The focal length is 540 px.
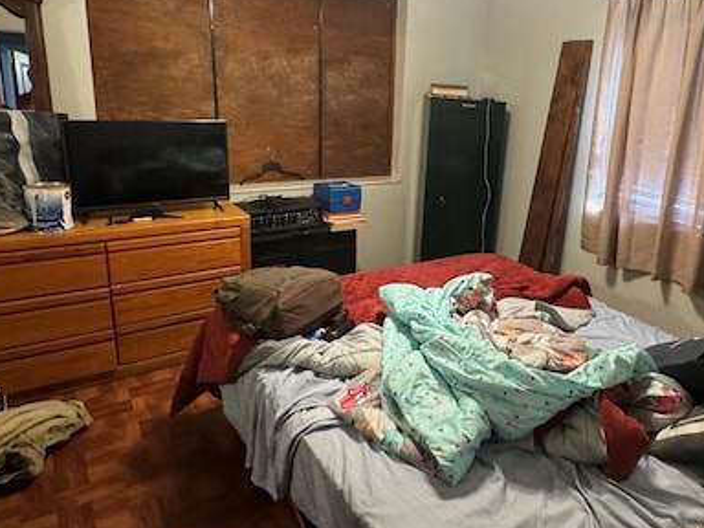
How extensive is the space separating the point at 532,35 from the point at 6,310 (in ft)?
10.4

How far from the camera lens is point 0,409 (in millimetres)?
2443

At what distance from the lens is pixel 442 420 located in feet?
4.49

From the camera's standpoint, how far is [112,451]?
2.32 meters

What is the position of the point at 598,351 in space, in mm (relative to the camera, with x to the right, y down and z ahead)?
(810, 285, 1670)

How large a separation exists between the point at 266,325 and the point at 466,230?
2.21m

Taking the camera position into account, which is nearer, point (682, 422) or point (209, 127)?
point (682, 422)

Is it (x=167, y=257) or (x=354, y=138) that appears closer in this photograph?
(x=167, y=257)

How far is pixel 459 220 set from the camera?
370cm

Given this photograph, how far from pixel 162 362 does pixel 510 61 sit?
280 centimetres

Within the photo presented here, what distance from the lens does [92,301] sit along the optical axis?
2.66 metres

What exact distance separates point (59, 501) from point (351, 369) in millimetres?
1133

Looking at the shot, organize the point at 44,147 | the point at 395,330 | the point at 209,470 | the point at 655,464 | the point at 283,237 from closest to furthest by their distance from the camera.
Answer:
the point at 655,464, the point at 395,330, the point at 209,470, the point at 44,147, the point at 283,237

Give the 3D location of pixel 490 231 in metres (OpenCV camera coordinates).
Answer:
(1.04, -0.24, 3.85)

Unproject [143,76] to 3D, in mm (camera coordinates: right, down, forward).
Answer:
(-1062, -999, 2987)

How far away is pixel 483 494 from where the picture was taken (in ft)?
4.19

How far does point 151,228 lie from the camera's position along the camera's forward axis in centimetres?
267

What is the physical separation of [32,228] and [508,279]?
81.8 inches

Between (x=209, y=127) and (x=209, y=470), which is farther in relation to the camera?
(x=209, y=127)

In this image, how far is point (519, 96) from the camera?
3.46 m

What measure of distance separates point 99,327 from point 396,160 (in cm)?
206

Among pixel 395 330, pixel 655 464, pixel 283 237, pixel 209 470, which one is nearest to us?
pixel 655 464

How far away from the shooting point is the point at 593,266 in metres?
3.13
